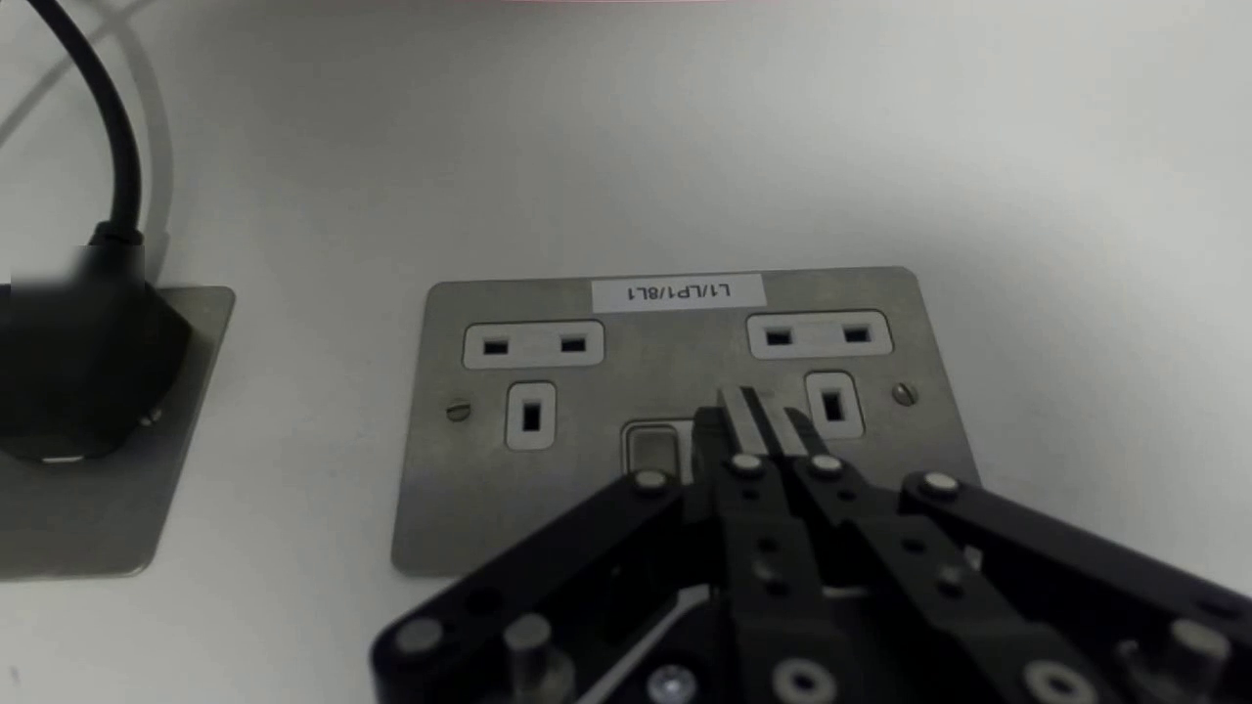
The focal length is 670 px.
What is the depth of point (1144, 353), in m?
0.188
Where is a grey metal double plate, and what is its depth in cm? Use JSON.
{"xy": [484, 492], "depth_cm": 17.1}
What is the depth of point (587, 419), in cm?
18.0
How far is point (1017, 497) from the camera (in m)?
0.169
